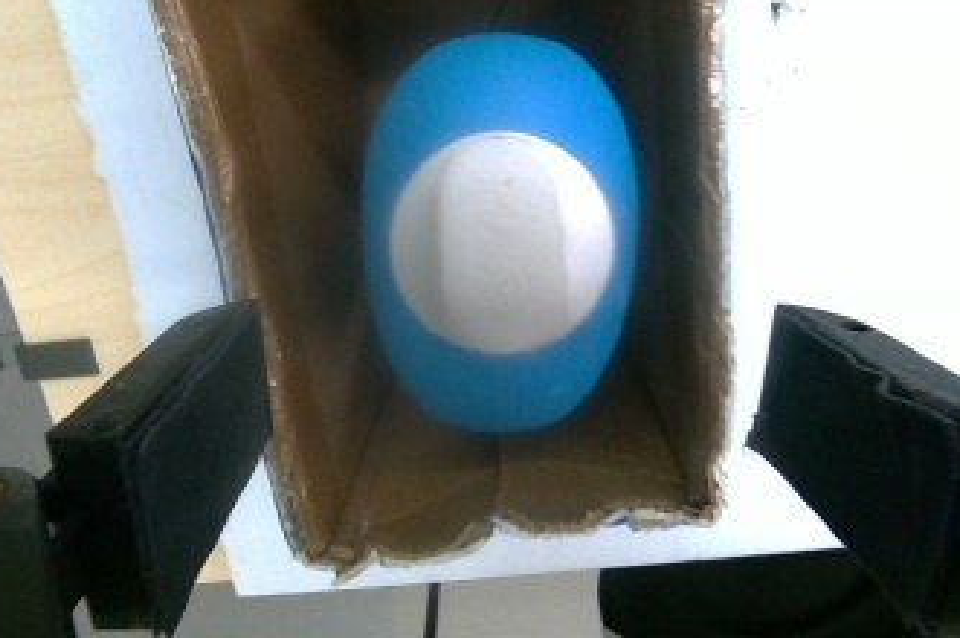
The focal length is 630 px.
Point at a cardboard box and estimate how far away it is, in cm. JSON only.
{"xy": [294, 21], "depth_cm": 18.3}
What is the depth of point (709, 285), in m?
0.121
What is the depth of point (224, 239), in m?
0.125
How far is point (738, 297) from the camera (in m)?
0.282
